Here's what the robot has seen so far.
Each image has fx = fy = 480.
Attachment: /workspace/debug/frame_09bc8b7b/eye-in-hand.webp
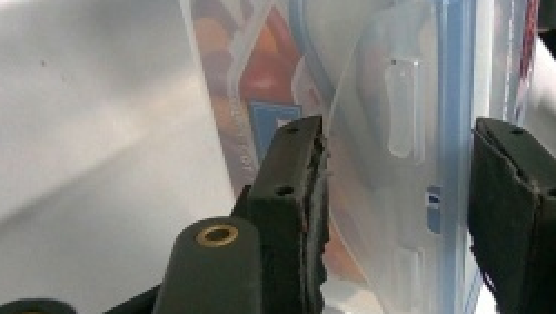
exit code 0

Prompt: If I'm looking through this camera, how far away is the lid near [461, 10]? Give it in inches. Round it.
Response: 3

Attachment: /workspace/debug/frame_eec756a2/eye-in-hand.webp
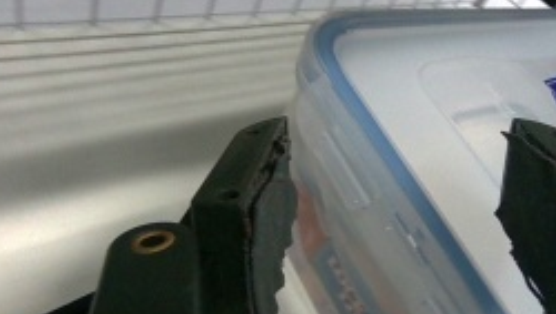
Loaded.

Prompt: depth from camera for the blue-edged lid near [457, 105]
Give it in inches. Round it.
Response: 6

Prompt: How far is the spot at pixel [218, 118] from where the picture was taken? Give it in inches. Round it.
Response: 8

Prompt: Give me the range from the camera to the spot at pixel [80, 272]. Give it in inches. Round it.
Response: 6

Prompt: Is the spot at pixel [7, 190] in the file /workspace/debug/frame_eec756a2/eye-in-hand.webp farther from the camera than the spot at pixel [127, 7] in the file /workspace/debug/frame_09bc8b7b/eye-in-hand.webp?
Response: no

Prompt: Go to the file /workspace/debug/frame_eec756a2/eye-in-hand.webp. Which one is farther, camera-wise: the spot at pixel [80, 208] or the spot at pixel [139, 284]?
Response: spot at pixel [80, 208]

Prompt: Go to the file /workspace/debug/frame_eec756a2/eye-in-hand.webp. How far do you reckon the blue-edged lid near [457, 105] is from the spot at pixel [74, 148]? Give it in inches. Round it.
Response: 5

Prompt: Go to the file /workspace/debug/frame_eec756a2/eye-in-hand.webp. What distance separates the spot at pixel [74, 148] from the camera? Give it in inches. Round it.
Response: 7

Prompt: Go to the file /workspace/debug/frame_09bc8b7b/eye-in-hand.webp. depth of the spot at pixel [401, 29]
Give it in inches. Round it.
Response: 3

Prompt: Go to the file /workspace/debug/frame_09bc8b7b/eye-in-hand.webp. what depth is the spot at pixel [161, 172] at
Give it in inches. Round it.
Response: 6

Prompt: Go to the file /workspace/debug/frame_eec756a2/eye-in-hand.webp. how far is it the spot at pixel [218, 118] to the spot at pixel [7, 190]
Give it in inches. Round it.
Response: 3

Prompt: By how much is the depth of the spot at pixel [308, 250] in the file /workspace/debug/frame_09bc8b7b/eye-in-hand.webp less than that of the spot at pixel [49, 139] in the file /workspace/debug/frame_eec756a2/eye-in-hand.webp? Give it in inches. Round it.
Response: 3

